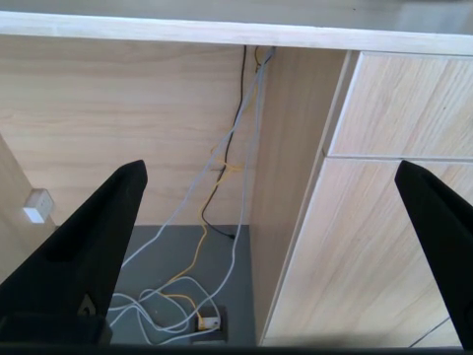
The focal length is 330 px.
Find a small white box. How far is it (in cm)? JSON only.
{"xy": [36, 206], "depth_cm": 107.8}
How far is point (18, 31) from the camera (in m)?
0.269
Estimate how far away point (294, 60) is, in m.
0.541
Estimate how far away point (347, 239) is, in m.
0.556
